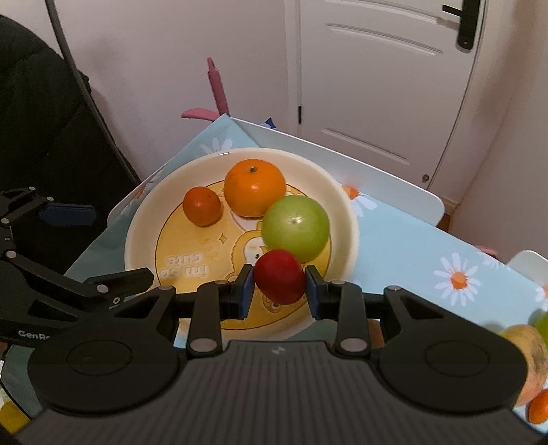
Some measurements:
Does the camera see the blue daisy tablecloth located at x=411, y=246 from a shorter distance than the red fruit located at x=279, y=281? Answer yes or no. no
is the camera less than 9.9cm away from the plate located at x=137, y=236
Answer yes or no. no
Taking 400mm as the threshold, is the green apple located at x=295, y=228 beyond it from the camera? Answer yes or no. no
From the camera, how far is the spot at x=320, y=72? about 104.0cm
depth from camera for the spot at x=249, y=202 about 21.7cm
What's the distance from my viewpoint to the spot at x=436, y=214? about 21.6cm
